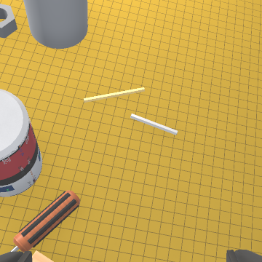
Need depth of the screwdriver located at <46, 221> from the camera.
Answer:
About 15.1 in from the camera.
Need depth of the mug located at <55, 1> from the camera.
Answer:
About 16.9 in from the camera.
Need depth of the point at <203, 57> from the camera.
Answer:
About 20.6 in from the camera.
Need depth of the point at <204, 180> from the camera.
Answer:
About 17.3 in from the camera.
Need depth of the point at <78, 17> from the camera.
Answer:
About 18.5 in from the camera.
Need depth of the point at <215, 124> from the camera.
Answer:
About 18.8 in from the camera.
